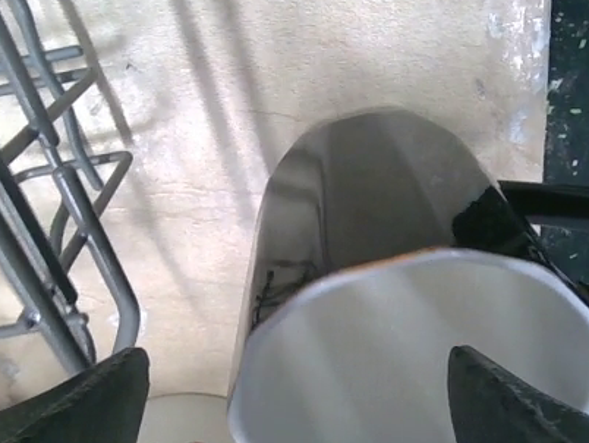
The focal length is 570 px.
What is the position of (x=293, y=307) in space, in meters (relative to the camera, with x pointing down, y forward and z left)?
(0.016, 0.108, 0.000)

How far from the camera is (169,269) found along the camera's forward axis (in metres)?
0.239

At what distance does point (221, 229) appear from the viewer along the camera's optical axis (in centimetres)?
22.9

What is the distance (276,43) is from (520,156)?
0.099 m

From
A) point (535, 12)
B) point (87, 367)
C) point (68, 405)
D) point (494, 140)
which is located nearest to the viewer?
point (68, 405)

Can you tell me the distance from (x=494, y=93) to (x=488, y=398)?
0.412 feet

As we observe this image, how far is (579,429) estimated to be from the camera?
8.4 centimetres

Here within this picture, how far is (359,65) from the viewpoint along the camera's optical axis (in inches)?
7.73

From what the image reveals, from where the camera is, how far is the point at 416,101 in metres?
0.202

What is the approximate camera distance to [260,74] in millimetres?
198

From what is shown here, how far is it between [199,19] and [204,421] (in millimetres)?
175

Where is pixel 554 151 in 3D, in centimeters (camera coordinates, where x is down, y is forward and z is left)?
(-2.7, 21.4, -10.0)

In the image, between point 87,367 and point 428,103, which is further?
point 428,103

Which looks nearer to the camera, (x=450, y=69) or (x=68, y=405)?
(x=68, y=405)

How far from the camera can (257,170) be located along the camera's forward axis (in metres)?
0.216

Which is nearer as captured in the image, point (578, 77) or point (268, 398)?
point (268, 398)

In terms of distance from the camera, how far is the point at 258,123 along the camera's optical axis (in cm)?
20.7

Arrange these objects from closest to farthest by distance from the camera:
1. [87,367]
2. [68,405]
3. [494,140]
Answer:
[68,405] < [87,367] < [494,140]

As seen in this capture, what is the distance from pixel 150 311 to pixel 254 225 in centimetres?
6.4

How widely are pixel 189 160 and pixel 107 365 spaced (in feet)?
0.341

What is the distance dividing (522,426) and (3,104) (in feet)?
0.626

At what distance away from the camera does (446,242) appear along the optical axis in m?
0.110

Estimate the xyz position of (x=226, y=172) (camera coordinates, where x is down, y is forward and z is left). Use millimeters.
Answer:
(-18, 217, 25)
